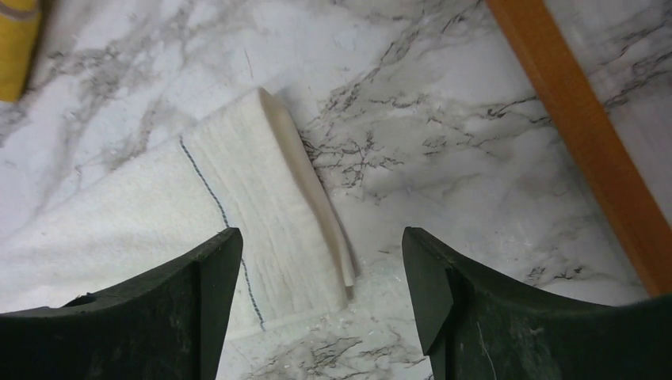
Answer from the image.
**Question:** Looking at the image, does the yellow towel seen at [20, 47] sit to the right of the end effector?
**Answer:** No.

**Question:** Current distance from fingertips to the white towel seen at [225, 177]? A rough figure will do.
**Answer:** 0.12 m.

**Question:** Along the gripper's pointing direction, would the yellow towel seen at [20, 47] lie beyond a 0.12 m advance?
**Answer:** Yes.

